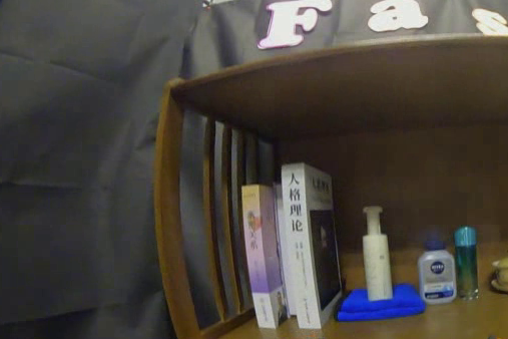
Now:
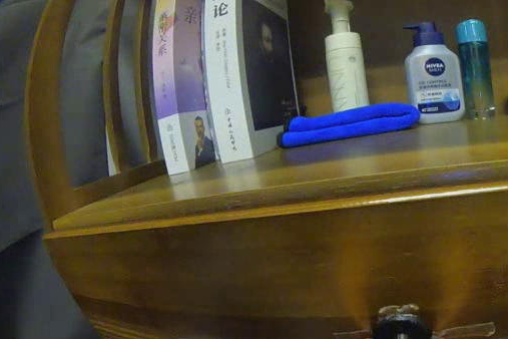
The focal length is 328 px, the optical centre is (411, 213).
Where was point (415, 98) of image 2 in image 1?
[423, 289]
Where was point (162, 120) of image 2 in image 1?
[256, 293]
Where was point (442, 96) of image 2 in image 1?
[441, 288]
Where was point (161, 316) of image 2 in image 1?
out of view
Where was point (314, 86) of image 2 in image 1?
[349, 260]
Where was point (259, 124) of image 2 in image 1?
[322, 304]
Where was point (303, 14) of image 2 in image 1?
[343, 198]
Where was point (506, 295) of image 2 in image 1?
out of view
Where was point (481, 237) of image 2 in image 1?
out of view
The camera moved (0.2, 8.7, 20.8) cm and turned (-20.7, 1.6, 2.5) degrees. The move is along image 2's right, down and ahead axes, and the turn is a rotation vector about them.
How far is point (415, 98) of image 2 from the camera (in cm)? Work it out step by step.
Same point in image 1: (423, 289)
Lens distortion: too large to triangulate
Depth ≈ 34.6 cm
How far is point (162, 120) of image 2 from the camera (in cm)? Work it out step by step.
Same point in image 1: (256, 293)
Lens distortion: too large to triangulate
Depth ≈ 23.7 cm
